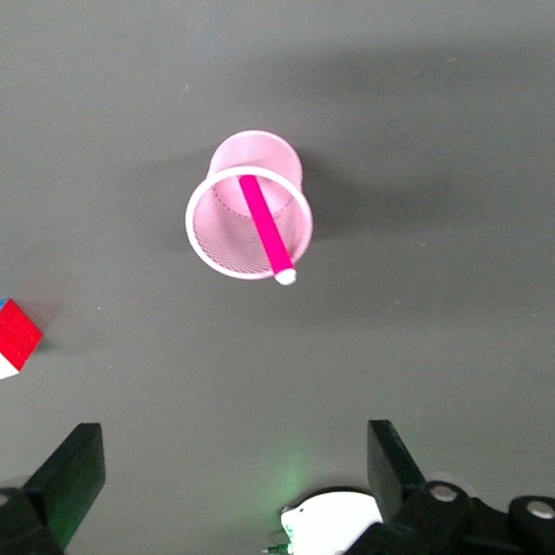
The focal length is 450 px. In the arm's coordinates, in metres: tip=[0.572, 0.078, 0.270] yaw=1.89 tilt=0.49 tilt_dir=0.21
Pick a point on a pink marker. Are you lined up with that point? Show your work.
Pink marker: pixel (274, 245)
Going straight down, the gripper lands at: (265, 217)
Offset right in the image ~ 0.007 m
Offset up in the image ~ -0.014 m
Image right, in the arm's axes = (cos(yaw), sin(yaw)) = (cos(1.89), sin(1.89)) = (-0.314, 0.949)
Image up, in the arm's axes = (-sin(yaw), cos(yaw)) = (-0.949, -0.314)
Move = offset right * image right + offset up * image up = 0.007 * (-0.314, 0.949) + (-0.014) * (-0.949, -0.314) = (0.011, 0.011) m
Goal = tip + move = (0.572, 0.078) + (0.011, 0.011) = (0.583, 0.089) m
Length of the move = sqrt(0.011**2 + 0.011**2) = 0.016 m
Lined up (within 0.02 m)? 0.016 < 0.02, so yes
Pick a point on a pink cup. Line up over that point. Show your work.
Pink cup: pixel (222, 231)
Going straight down, the gripper lands at: (265, 217)
Offset right in the image ~ -0.038 m
Offset up in the image ~ -0.030 m
Image right, in the arm's axes = (cos(yaw), sin(yaw)) = (cos(1.89), sin(1.89)) = (-0.314, 0.949)
Image up, in the arm's axes = (-sin(yaw), cos(yaw)) = (-0.949, -0.314)
Move = offset right * image right + offset up * image up = -0.038 * (-0.314, 0.949) + (-0.030) * (-0.949, -0.314) = (0.040, -0.027) m
Goal = tip + move = (0.572, 0.078) + (0.040, -0.027) = (0.612, 0.051) m
Length of the move = sqrt(0.040**2 + (-0.027)**2) = 0.048 m
Lined up before the move (within 0.02 m)? 0.048 >= 0.02, so no
